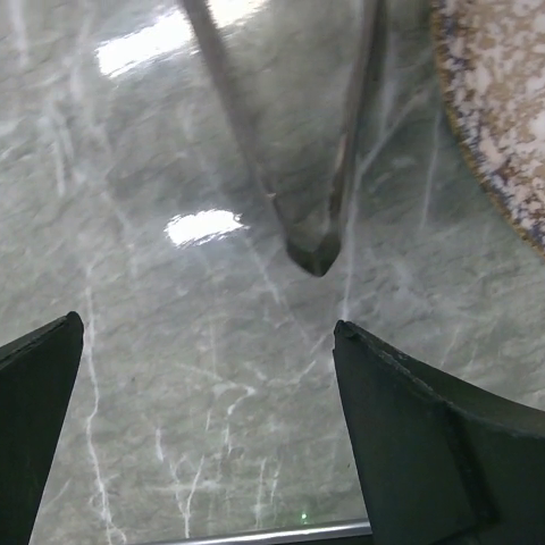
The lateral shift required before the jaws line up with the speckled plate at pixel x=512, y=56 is 0.103 m to the right.
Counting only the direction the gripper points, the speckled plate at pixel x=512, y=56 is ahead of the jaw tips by 0.073 m.
